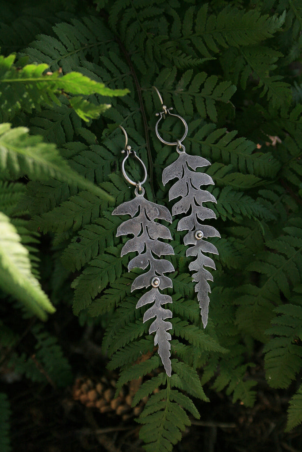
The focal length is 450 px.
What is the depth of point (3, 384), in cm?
17.9
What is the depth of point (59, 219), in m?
0.120
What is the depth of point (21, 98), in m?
0.108
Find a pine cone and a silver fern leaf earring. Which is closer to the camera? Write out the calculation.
Pine cone: at (107, 396), depth ≈ 16.7 cm
Silver fern leaf earring: at (147, 258), depth ≈ 12.3 cm
Compare the depths: 12.3 < 16.7
Answer: silver fern leaf earring
